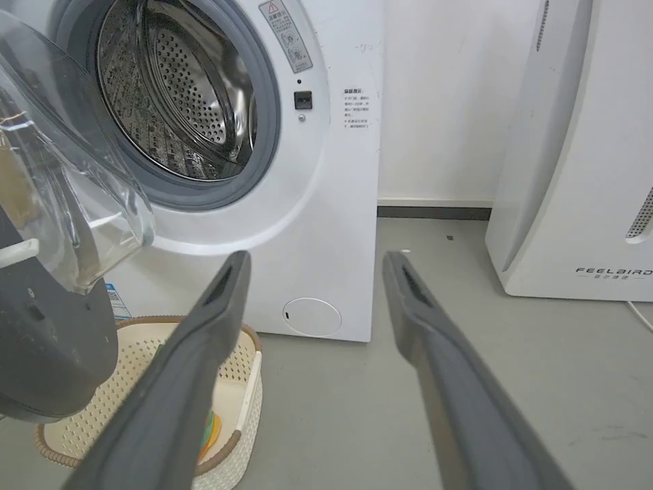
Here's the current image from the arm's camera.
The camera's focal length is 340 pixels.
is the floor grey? yes, the floor is a plain grey.
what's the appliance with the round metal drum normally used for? washing clothes
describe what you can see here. a white front-loading washing machine stands open with a cream basket on the grey floor in front of it, a white appliance off to the right, and two gripper fingers reaching into view.
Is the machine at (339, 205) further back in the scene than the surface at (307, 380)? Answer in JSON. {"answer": false}
